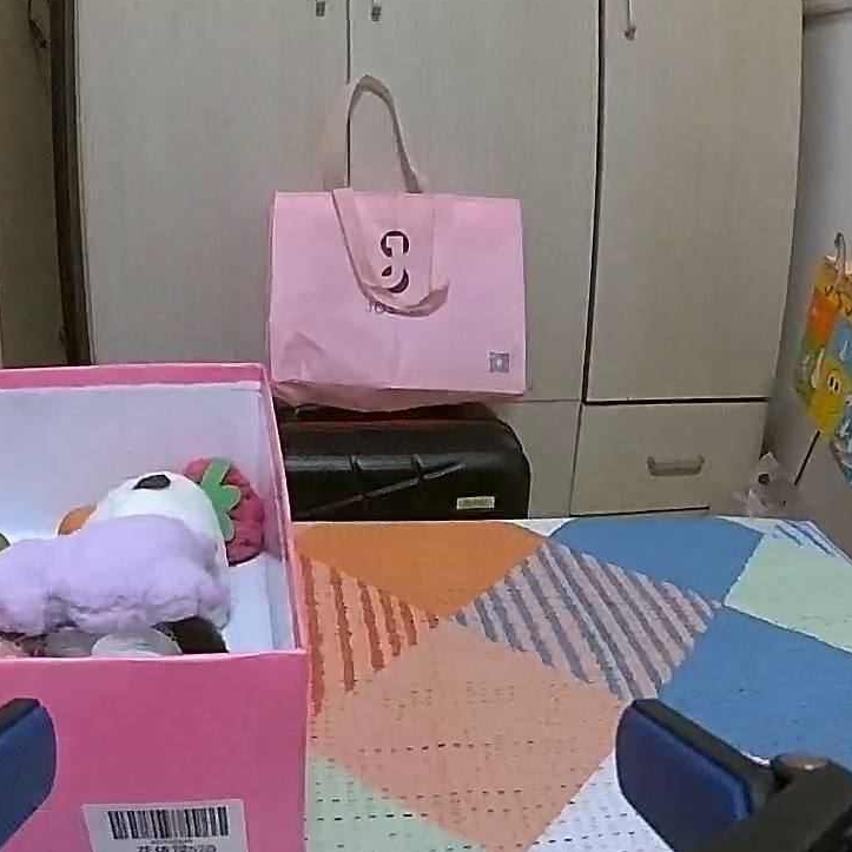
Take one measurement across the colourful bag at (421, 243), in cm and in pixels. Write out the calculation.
Actual size ≈ 31.5 cm
Endpoints: (271, 243), (522, 243)
Size in pixels = 522 − 271 = 251 px
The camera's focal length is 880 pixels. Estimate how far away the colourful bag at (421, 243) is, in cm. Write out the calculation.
Depth = focal length × actual size / size in pixels = 880 × 31.5 / 251 = 110.4 cm
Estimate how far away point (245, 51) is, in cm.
102.0
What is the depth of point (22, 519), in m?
0.513
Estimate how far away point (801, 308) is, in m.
1.200
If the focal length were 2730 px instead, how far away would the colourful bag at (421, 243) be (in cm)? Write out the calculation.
Depth = focal length × actual size / size in pixels = 2730 × 31.5 / 251 = 342.6 cm
